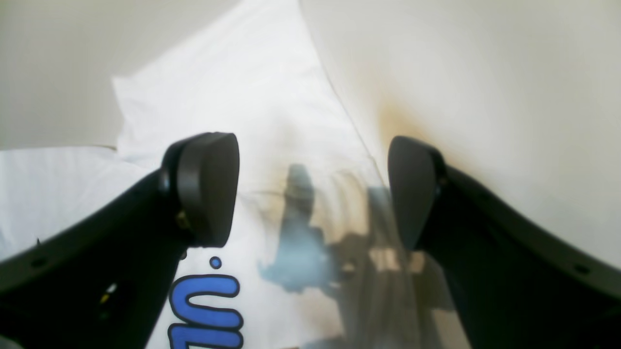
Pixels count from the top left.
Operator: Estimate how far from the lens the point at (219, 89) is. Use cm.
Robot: Roughly 22.1 cm
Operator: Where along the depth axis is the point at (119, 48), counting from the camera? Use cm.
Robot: Roughly 23.9 cm
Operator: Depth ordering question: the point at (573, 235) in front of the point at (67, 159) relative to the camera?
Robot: Yep
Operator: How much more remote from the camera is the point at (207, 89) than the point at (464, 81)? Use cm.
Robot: Roughly 4.1 cm
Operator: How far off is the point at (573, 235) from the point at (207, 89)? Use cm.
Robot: Roughly 28.6 cm
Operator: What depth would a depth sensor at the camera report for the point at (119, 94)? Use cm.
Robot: Roughly 24.2 cm
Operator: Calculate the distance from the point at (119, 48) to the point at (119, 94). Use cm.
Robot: Roughly 4.1 cm
